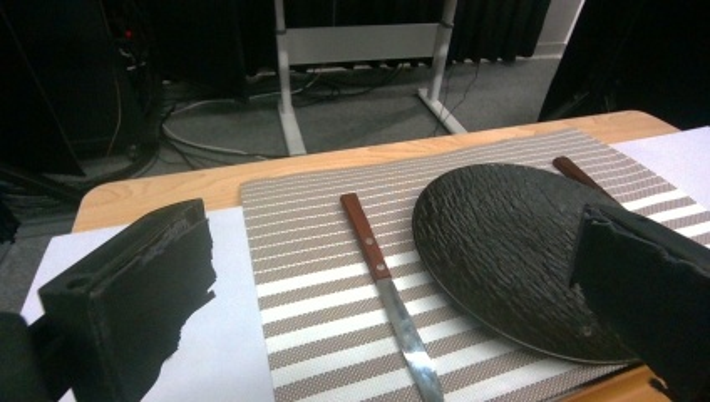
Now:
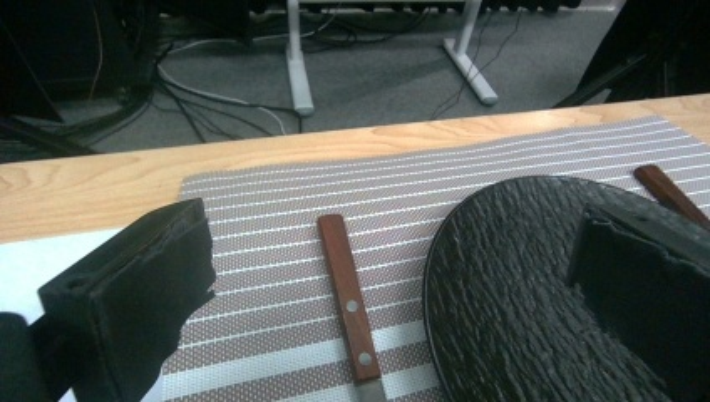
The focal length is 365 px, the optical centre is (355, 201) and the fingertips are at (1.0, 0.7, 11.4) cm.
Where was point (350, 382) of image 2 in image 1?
[373, 283]
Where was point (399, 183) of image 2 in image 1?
[392, 177]
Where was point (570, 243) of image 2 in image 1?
[507, 203]
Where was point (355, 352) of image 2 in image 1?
[374, 264]
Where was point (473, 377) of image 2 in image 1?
[446, 269]
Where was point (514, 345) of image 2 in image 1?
[472, 256]
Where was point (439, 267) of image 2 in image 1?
[422, 215]
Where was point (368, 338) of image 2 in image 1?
[382, 256]
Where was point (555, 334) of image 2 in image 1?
[497, 250]
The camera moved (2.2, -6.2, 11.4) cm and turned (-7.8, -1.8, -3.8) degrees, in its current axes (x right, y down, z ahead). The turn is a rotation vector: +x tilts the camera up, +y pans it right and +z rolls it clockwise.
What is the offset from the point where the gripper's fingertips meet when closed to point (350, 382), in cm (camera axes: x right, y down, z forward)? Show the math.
In image 1: (373, 283)
Lens distortion: small
With the camera's turn undone = (373, 283) rotated by (7.8, 1.8, 3.8) degrees = (380, 234)
Parallax in y = 234 − 382 = -148 px
Pixels from centre = 234 − 201 = 33 px
Depth = (focal length × move down − pixels from centre × move ahead) ÷ parallax = (365 × (-6.2) − 33 × 11.4) ÷ (-148) = (-2263 − 376.2) ÷ (-148) = -2639.2 ÷ (-148) = 17.8 cm
Right of the camera = (x − centre x) × depth ÷ focal length = (350 − 355) × 17.8 ÷ 365 = -0.2 cm
Down from the camera = (y − centre y) × depth ÷ focal length = (382 − 201) × 17.8 ÷ 365 = 8.8 cm
Offset = (right, down, depth) − fingertips = (-0.2, 8.8, 17.8) − (1.0, 0.7, 11.4) = (-1.2, 8.1, 6.4) cm
Would closing now pinch that exact spot? no
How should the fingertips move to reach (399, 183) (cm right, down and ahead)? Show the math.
In image 1: (392, 177)
Lens distortion: small
With the camera's turn undone = (392, 177) rotated by (7.8, 1.8, 3.8) degrees = (408, 129)
Parallax in y = 129 − 183 = -54 px
Pixels from centre = 129 − 201 = -72 px
Depth = (focal length × move down − pixels from centre × move ahead) ÷ parallax = (365 × (-6.2) − (-72) × 11.4) ÷ (-54) = (-2263 − (-820.8)) ÷ (-54) = -1442.2 ÷ (-54) = 26.7 cm
Right of the camera = (x − centre x) × depth ÷ focal length = (399 − 355) × 26.7 ÷ 365 = 3.2 cm
Down from the camera = (y − centre y) × depth ÷ focal length = (183 − 201) × 26.7 ÷ 365 = -1.3 cm
Offset = (right, down, depth) − fingertips = (3.2, -1.3, 26.7) − (1.0, 0.7, 11.4) = (2.2, -2.0, 15.3) cm
Would closing now pinch that exact spot? no
